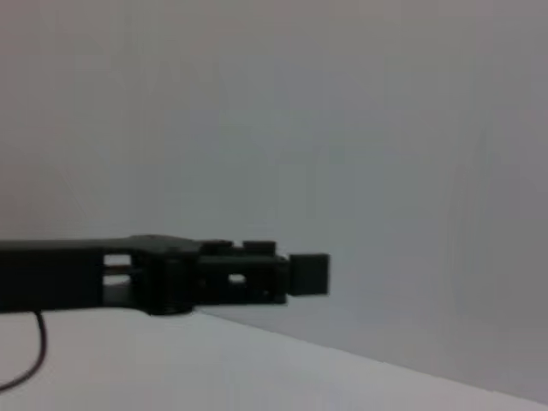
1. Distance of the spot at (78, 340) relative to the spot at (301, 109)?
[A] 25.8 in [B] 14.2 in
[B]
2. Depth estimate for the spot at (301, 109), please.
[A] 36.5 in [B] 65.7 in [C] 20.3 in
[C]
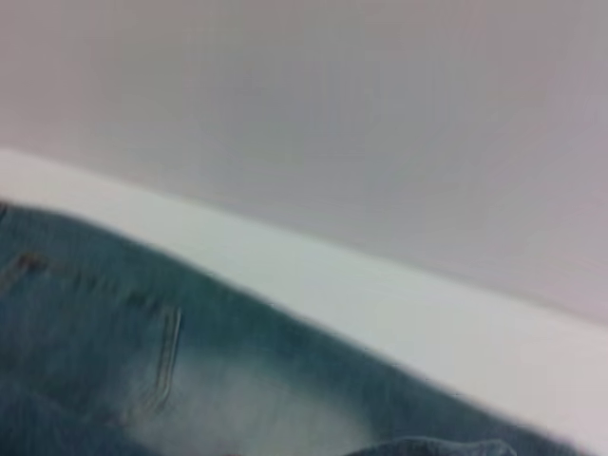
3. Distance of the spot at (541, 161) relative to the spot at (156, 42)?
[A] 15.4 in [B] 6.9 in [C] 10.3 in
[C]
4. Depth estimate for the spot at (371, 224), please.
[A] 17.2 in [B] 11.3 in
[A]
